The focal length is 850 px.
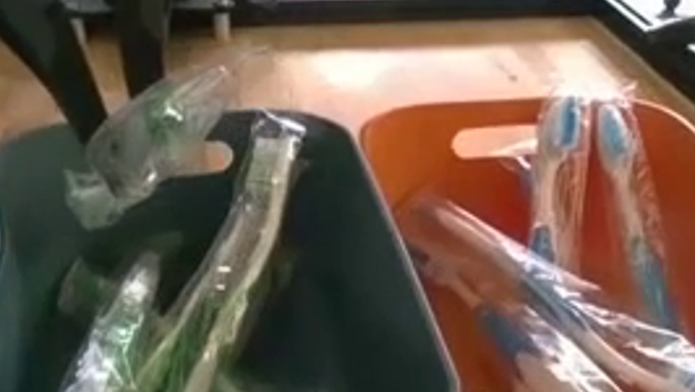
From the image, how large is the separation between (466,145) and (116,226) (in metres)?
0.161

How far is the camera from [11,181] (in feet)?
1.132

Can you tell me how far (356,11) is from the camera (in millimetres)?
709

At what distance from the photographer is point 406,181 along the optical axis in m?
0.380

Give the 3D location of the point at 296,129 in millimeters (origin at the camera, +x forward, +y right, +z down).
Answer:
(355, -21, -27)

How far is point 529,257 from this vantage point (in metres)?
0.300

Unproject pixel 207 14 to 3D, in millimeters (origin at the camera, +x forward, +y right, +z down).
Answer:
(675, -108, -140)

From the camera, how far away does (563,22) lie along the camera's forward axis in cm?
72.6

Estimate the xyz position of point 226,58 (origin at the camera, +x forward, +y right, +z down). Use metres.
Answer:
(0.632, -0.089, -0.099)

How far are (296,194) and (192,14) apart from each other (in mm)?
359

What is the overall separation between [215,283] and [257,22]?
0.419 metres

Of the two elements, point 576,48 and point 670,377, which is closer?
point 670,377

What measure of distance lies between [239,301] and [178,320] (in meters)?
0.022

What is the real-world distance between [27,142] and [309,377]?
14.9cm

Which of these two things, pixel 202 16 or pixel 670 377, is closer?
pixel 670 377

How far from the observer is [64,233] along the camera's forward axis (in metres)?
0.363

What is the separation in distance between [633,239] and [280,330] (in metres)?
0.151

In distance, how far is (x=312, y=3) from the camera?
70.0 centimetres

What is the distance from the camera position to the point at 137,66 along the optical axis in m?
0.248

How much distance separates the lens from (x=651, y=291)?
12.82 inches
